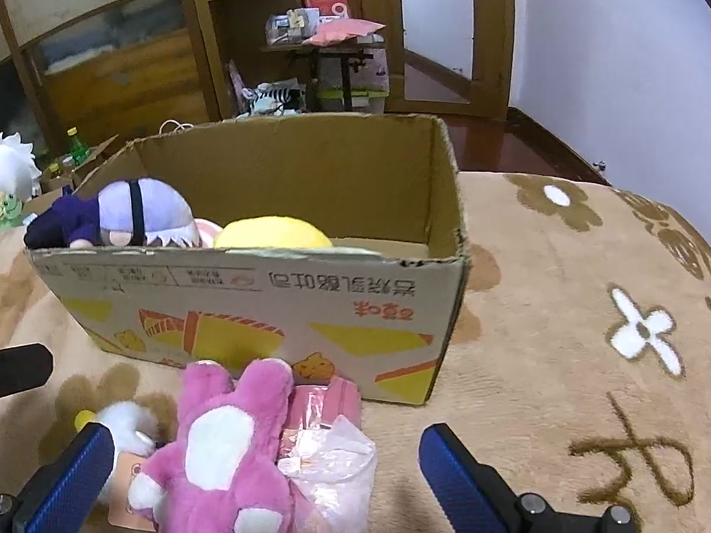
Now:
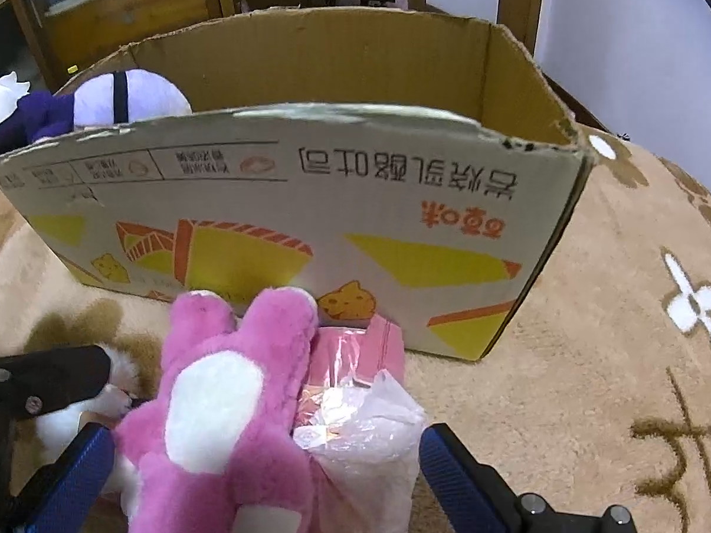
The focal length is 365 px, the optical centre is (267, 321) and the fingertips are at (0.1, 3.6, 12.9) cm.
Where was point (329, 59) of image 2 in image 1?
[303, 157]
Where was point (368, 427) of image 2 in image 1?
[330, 457]
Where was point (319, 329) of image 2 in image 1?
[295, 387]
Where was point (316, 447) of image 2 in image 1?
[293, 473]
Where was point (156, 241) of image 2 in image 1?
[170, 324]
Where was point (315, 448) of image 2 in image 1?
[292, 473]
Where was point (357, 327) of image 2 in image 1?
[322, 385]
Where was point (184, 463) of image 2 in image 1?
[200, 483]
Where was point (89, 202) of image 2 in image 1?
[117, 293]
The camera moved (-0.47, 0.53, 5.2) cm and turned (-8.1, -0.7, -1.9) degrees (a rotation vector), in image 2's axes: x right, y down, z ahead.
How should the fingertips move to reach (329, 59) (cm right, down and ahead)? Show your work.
Same point in image 1: (303, 157)
Lens distortion: too large to triangulate
Estimated depth ≈ 17.2 cm
Right of the camera ≈ 3.7 cm
Down from the camera ≈ -15.4 cm
Offset = (right, down, depth) - fingertips = (3.7, -15.4, 17.2) - (0.1, 3.6, 12.9) = (3.6, -19.0, 4.3) cm
Between the fingers? no
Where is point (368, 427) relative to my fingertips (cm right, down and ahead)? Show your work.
Same point in image 1: (330, 457)
Lens distortion: small
With the camera's turn undone = (330, 457) rotated by (8.1, 0.7, 1.9) degrees = (328, 403)
Disparity in x = 328 - 368 = -40 px
Pixels from centre = 328 - 267 = 61 px
Depth = (focal length × move right - pixels from centre × move ahead) / disparity = (365 × (-0.47) - 61 × 5.2) / (-40) = (-171.55 - 317.2) / (-40) = -488.75 / (-40) = 12.2 cm
Right of the camera ≈ 3.6 cm
Down from the camera ≈ 3.8 cm
Offset = (right, down, depth) - fingertips = (3.6, 3.8, 12.2) - (0.1, 3.6, 12.9) = (3.5, 0.2, -0.7) cm
Between the fingers? maybe
